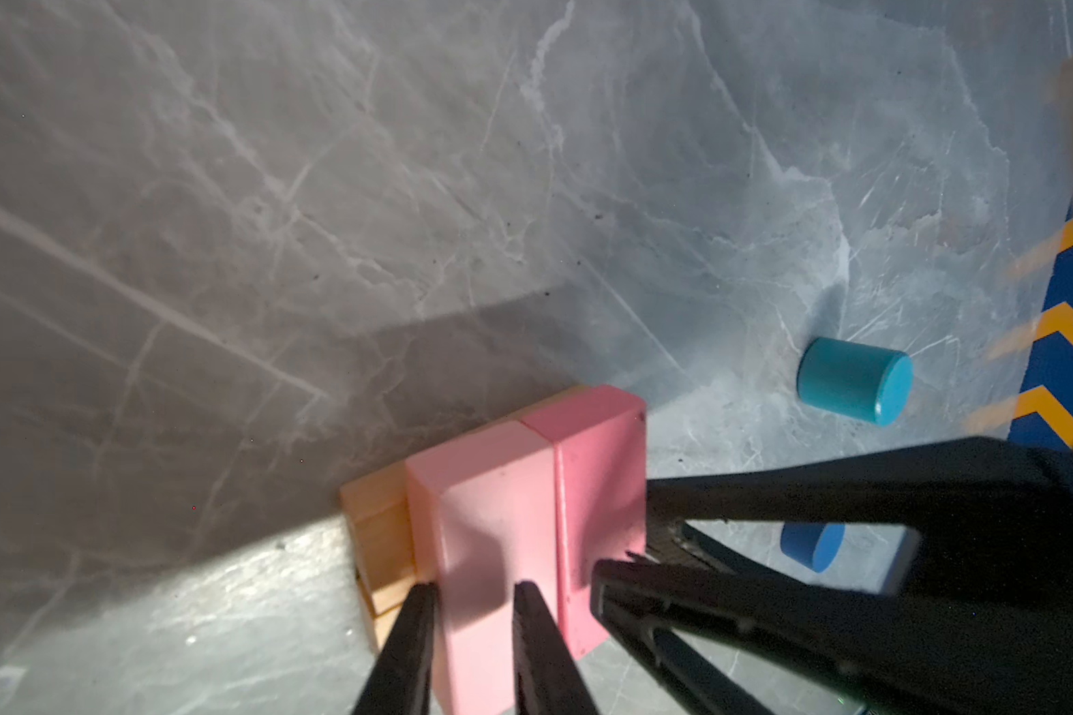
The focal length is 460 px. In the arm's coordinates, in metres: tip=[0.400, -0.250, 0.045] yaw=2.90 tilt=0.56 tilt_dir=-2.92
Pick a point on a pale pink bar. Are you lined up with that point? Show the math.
Pale pink bar: pixel (480, 484)
Spot straight below the gripper: (468, 609)
Offset right in the picture ≈ 0.003 m
Offset up in the picture ≈ 0.025 m
Picture right, in the arm's axes = (cos(yaw), sin(yaw)) = (cos(2.90), sin(2.90)) = (-0.971, 0.239)
Picture up, in the arm's axes = (-sin(yaw), cos(yaw)) = (-0.239, -0.971)
Move = offset right · picture right + offset up · picture up = 0.003 · (-0.971, 0.239) + 0.025 · (-0.239, -0.971) = (-0.009, -0.024) m
Goal = tip + move = (0.400, -0.250) + (-0.009, -0.024) = (0.391, -0.274) m
Length of the move = √((-0.009)² + (-0.024)²) = 0.026 m
Lined up (within 0.02 m)? 0.026 ≥ 0.02, so no
